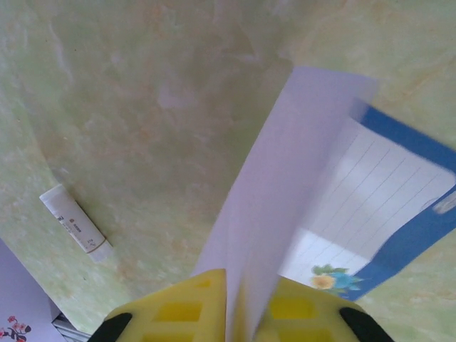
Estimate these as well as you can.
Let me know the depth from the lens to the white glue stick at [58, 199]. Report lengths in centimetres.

Somewhere near 29.9 cm.

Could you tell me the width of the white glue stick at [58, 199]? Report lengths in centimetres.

About 2.4 cm across.

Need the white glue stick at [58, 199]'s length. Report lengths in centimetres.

I make the white glue stick at [58, 199] about 9.6 cm.

